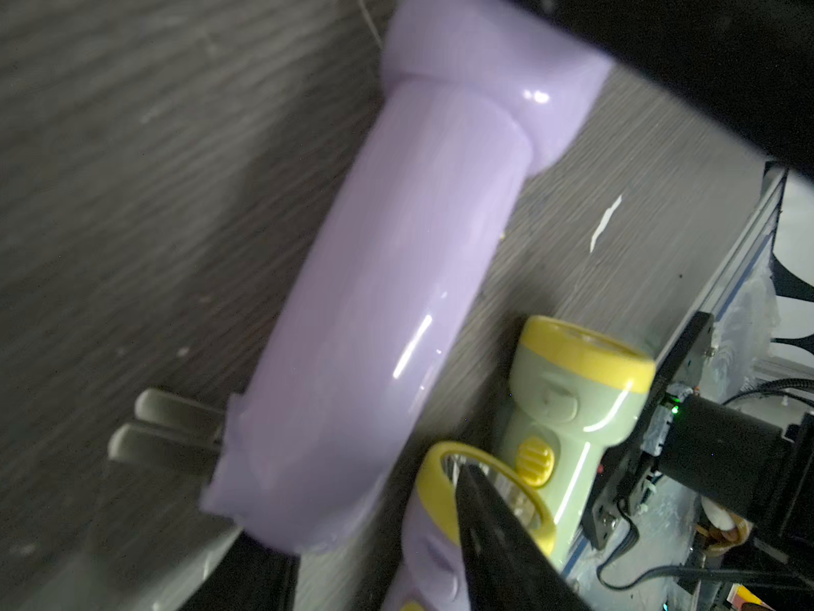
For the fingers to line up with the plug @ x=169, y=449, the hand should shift 4.7 cm to the left.
